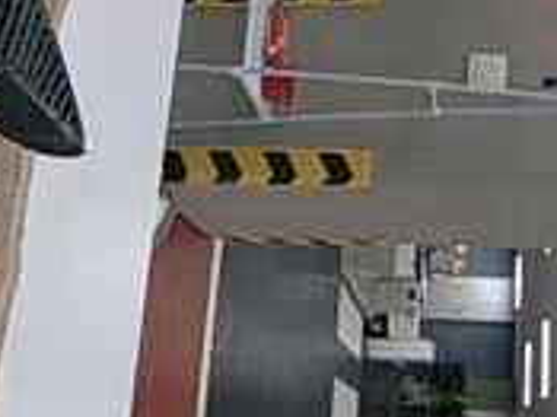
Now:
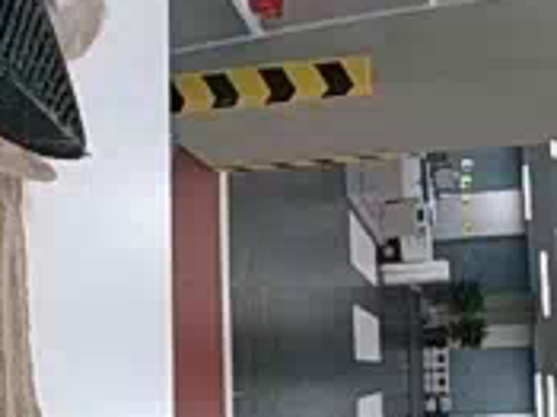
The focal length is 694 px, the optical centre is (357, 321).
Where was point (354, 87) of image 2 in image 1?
[354, 178]
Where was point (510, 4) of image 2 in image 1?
[511, 120]
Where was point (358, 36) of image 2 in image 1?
[362, 133]
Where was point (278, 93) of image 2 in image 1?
[280, 176]
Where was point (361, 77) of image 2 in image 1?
[361, 171]
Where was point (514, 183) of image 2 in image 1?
[506, 272]
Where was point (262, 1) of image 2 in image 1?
[274, 90]
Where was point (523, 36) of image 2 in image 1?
[520, 151]
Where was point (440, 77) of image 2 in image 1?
[438, 180]
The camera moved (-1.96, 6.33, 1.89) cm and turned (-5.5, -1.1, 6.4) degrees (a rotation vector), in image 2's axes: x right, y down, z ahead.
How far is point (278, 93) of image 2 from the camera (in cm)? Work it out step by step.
In image 1: (280, 176)
Lens distortion: small
With the camera's turn undone = (280, 176) rotated by (5.5, 1.1, -6.4) degrees = (272, 114)
Shift in y = 114 - 93 = 21 px
Pixels from centre = 114 - 321 = -207 px
Depth = (focal length * move down - pixels from centre * move ahead) / shift = (694 * 6.33 - (-207) * 1.89) / 21 = (4393.02 - (-391.23)) / 21 = 4784.25 / 21 = 227.8 cm
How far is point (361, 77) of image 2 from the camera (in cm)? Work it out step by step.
In image 1: (361, 171)
Lens distortion: small
With the camera's turn undone = (361, 171) rotated by (5.5, 1.1, -6.4) degrees = (354, 99)
Shift in y = 99 - 77 = 22 px
Pixels from centre = 99 - 321 = -222 px
Depth = (focal length * move down - pixels from centre * move ahead) / shift = (694 * 6.33 - (-222) * 1.89) / 22 = (4393.02 - (-419.58)) / 22 = 4812.6 / 22 = 218.8 cm
